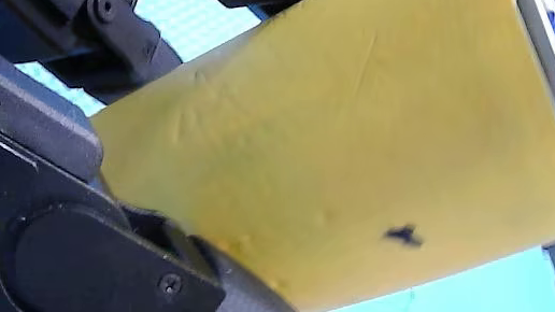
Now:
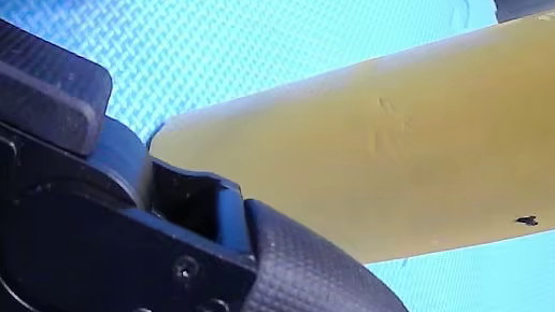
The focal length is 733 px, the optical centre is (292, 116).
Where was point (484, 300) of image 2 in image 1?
out of view
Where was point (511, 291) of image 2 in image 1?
out of view
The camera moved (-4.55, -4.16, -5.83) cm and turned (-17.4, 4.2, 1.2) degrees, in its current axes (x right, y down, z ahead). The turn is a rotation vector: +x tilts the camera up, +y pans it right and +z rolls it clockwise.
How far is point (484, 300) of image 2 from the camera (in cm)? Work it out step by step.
In image 1: out of view, so can't triangulate
Depth ≈ 47.4 cm
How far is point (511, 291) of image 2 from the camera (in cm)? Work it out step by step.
In image 1: out of view, so can't triangulate
Depth ≈ 53.2 cm
